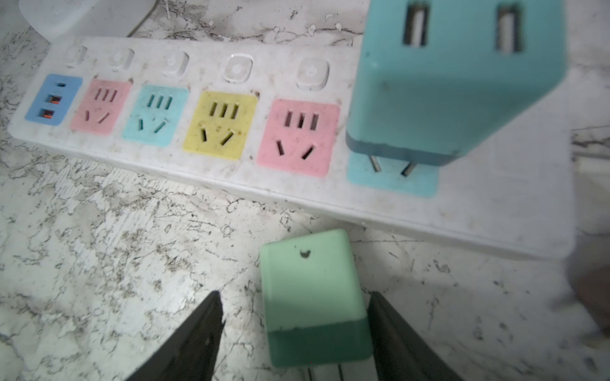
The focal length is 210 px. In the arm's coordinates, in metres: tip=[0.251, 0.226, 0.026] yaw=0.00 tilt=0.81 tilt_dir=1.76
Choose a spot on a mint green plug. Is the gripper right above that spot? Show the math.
Mint green plug: pixel (313, 284)
Where the gripper would land: (298, 306)
Gap right in the image ~ 0.009 m
Gap up in the image ~ 0.010 m
Image right, in the arm's axes = (cos(yaw), sin(yaw)) = (cos(0.00), sin(0.00)) = (1.000, 0.000)
Image up, in the arm's axes = (-sin(yaw), cos(yaw)) = (0.000, 1.000)
Move = gap right * image right + gap up * image up = 0.009 * (1.000, 0.000) + 0.010 * (0.000, 1.000) = (0.009, 0.010) m
Goal = tip + move = (0.251, 0.226) + (0.009, 0.010) = (0.260, 0.236) m
Distance to move = sqrt(0.009**2 + 0.010**2) = 0.013 m
Lined up (within 0.02 m)? 0.013 < 0.02, so yes
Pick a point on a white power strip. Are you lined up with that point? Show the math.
White power strip: pixel (495, 204)
Where the gripper would land: (298, 306)
Gap right in the image ~ 0.076 m
Gap up in the image ~ 0.037 m
Image right, in the arm's axes = (cos(yaw), sin(yaw)) = (cos(0.00), sin(0.00)) = (1.000, 0.000)
Image up, in the arm's axes = (-sin(yaw), cos(yaw)) = (0.000, 1.000)
Move = gap right * image right + gap up * image up = 0.076 * (1.000, 0.000) + 0.037 * (0.000, 1.000) = (0.076, 0.037) m
Goal = tip + move = (0.251, 0.226) + (0.076, 0.037) = (0.327, 0.263) m
Distance to move = sqrt(0.076**2 + 0.037**2) = 0.085 m
Lined up (within 0.02 m)? 0.085 >= 0.02, so no
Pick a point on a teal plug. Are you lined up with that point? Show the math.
Teal plug: pixel (456, 82)
Where the gripper would land: (298, 306)
Gap right in the image ~ 0.047 m
Gap up in the image ~ 0.053 m
Image right, in the arm's axes = (cos(yaw), sin(yaw)) = (cos(0.00), sin(0.00)) = (1.000, 0.000)
Image up, in the arm's axes = (-sin(yaw), cos(yaw)) = (0.000, 1.000)
Move = gap right * image right + gap up * image up = 0.047 * (1.000, 0.000) + 0.053 * (0.000, 1.000) = (0.047, 0.053) m
Goal = tip + move = (0.251, 0.226) + (0.047, 0.053) = (0.298, 0.279) m
Distance to move = sqrt(0.047**2 + 0.053**2) = 0.071 m
Lined up (within 0.02 m)? 0.071 >= 0.02, so no
